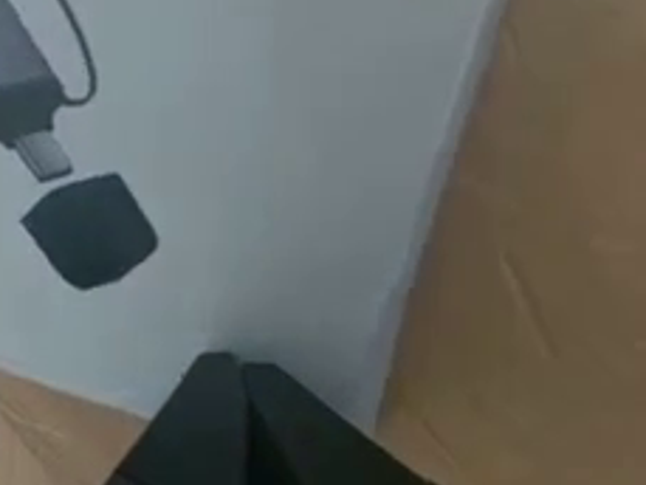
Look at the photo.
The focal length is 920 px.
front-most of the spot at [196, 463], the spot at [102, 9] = the spot at [196, 463]
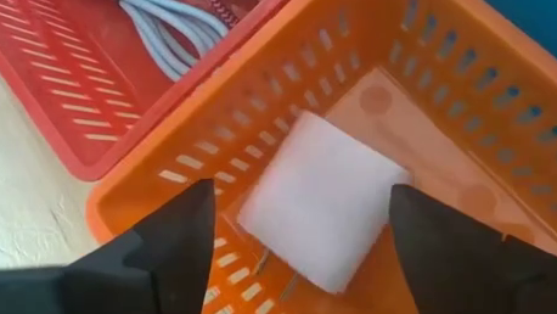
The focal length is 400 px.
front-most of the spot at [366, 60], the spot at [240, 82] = the spot at [240, 82]
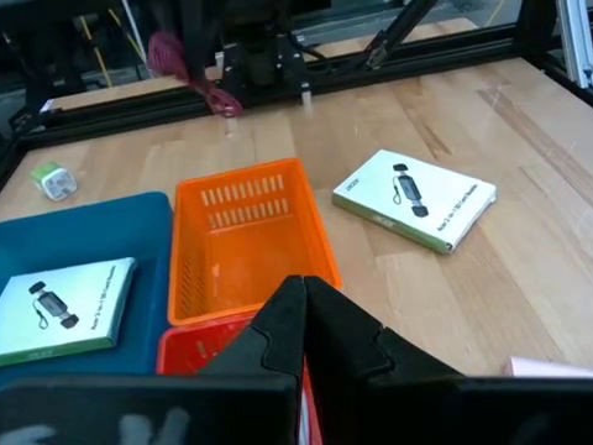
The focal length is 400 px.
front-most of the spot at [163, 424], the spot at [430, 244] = the spot at [163, 424]
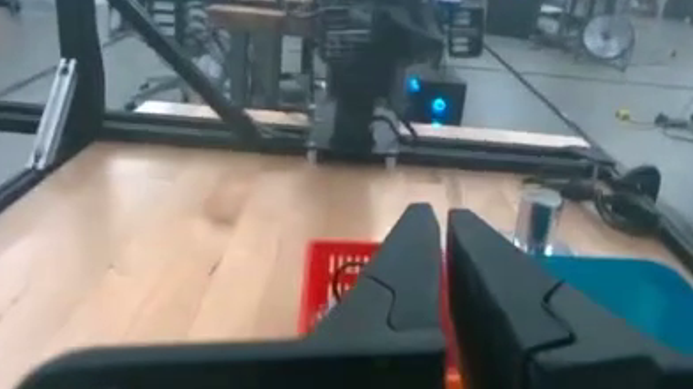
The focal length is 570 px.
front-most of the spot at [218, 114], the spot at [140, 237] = the spot at [140, 237]
